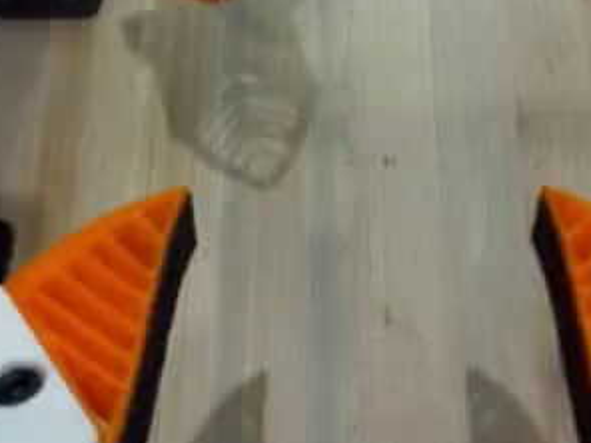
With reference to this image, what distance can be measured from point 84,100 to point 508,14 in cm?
25.4

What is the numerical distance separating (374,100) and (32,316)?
11.94 inches

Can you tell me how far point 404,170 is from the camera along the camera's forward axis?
397mm

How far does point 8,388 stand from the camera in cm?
12.5

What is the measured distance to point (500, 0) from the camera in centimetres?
43.0

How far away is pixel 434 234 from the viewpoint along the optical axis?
0.384m

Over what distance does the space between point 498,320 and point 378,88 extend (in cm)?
14.7

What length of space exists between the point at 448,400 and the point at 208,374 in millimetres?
119

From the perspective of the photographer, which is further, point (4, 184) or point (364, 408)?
point (4, 184)

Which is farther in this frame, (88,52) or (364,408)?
(88,52)

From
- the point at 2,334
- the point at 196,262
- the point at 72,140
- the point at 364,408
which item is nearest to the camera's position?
the point at 2,334

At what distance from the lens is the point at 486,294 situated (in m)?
0.371

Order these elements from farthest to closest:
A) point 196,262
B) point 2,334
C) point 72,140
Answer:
point 72,140 > point 196,262 > point 2,334

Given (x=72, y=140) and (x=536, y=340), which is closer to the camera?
(x=536, y=340)

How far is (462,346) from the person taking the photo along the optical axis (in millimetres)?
363

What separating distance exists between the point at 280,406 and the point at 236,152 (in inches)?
5.49

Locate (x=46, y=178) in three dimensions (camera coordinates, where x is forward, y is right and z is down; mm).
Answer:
(412, -136, -24)

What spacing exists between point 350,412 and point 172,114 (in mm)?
192

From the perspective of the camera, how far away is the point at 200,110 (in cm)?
41.9

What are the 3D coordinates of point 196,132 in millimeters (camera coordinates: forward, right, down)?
(415, -55, -50)

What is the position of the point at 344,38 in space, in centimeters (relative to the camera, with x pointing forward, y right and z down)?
(42.9, 2.9, -10.9)

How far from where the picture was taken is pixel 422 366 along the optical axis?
36.1 centimetres

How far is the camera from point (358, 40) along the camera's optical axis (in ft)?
1.402
